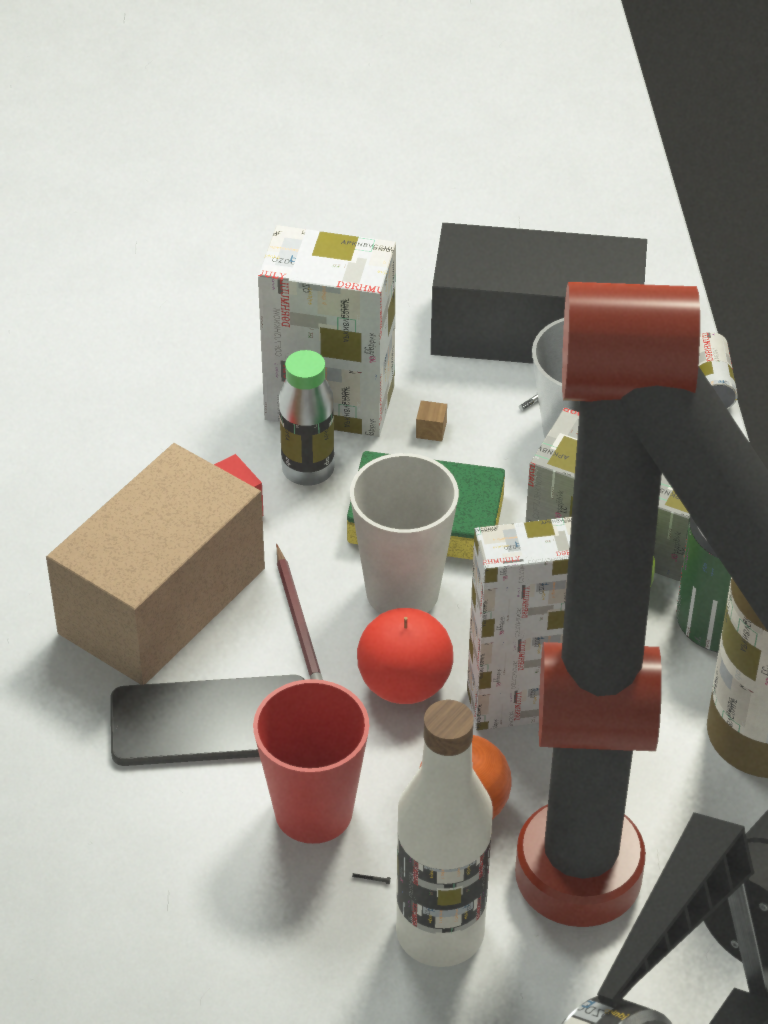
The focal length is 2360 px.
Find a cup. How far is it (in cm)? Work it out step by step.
Location: (312, 740)
Opposite edges: (300, 681), (338, 835)
Apparent size = sqrt((338 - 300)^2 + (835 - 681)^2) = 159 px
Real size: about 11.5 cm
Depth = focal length * real size / apparent size = 2360 * 11.5 / 159 = 170.7 cm
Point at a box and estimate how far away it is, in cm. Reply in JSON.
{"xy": [514, 617], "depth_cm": 162.1}
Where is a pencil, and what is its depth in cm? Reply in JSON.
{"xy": [298, 616], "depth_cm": 177.2}
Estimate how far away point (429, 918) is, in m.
1.536
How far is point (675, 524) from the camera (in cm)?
176.5
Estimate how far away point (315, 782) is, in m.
1.574
